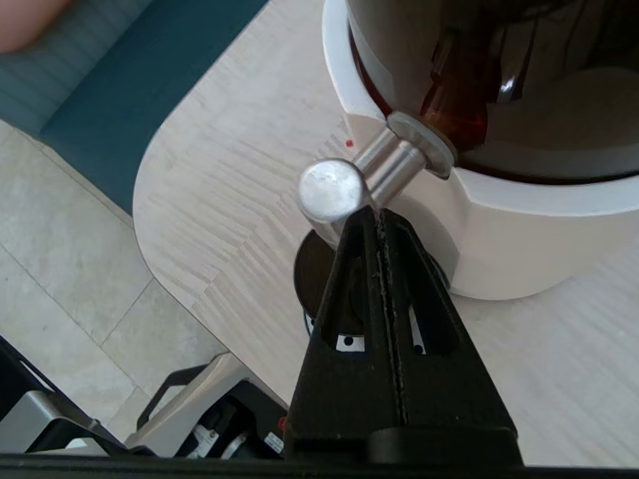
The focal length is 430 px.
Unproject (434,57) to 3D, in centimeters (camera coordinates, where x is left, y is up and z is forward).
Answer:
(-3.7, 5.8, 13.5)

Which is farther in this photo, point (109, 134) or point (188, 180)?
point (109, 134)

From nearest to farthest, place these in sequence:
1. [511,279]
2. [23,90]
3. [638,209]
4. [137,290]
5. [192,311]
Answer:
[638,209] → [511,279] → [192,311] → [23,90] → [137,290]

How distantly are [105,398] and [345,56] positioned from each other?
4.553ft

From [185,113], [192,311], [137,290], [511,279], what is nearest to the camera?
[511,279]

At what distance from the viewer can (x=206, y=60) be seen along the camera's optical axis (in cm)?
95.9

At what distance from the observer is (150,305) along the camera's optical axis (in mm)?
1327

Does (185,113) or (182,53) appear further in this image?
(182,53)

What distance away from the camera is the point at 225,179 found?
48.2cm

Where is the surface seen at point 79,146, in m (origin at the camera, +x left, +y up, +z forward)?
(0.551, 0.215, 1.010)

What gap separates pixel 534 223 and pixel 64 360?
5.058 ft

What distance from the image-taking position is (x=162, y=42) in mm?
1021

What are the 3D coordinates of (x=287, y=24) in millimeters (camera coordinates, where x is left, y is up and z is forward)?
(38, 260, 523)

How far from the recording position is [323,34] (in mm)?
198

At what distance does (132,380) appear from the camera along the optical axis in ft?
4.192

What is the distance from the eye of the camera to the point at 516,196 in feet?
0.538

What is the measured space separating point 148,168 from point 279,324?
9.99 inches

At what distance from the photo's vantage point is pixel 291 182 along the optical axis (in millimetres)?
455

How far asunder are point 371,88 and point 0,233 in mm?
1854

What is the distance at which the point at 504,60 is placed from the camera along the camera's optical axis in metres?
0.121

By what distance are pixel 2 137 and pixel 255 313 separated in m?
1.853

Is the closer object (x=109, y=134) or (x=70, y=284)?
(x=109, y=134)

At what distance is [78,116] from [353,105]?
1060 millimetres
